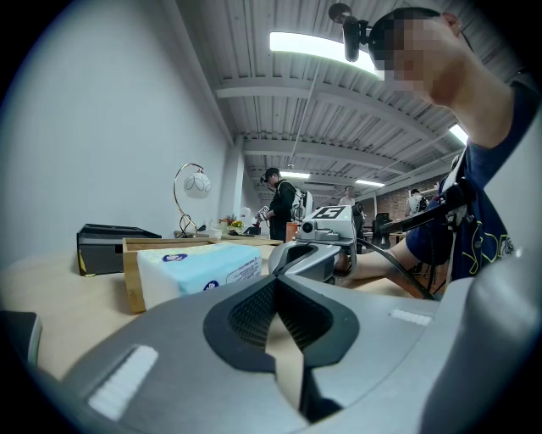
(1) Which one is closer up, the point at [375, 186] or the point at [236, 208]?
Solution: The closer one is the point at [236, 208].
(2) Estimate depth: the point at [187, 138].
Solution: Looks like 1.30 m.
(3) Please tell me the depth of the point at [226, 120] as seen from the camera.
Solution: Approximately 2.00 m.
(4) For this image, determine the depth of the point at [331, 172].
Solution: 4.16 m, roughly.
